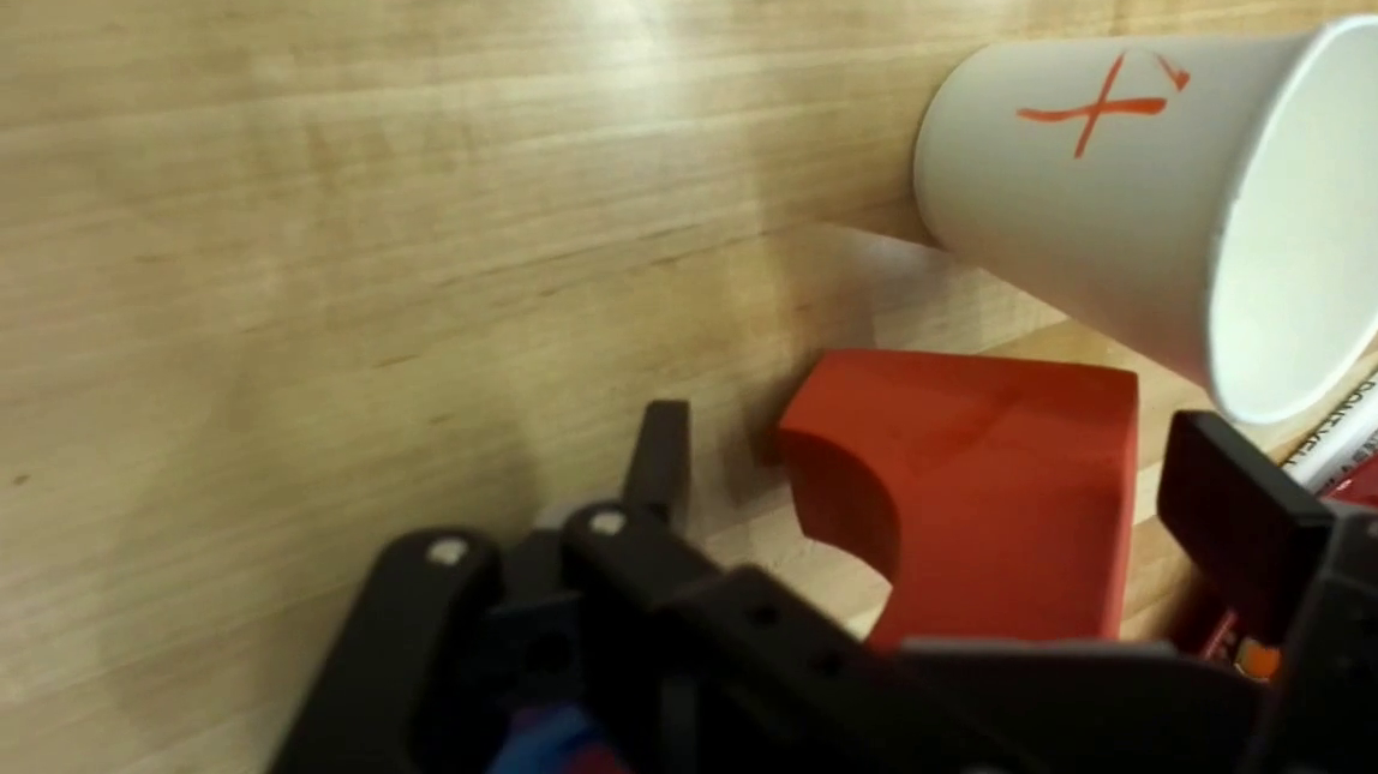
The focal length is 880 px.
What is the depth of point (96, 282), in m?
0.139
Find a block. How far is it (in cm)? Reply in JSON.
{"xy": [1010, 487], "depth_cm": 16.8}
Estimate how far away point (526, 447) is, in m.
0.191
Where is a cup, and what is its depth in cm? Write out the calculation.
Location: (1104, 175)
Edges: (1171, 36), (1199, 384)
Apparent span = √((1199 - 1171)² + (384 - 36)²) = 349 px
Actual span ≈ 6.8 cm
Distance from the camera = focal length · actual span / apparent span = 880 · 6.8 / 349 = 17.1 cm
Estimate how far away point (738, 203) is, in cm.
19.8
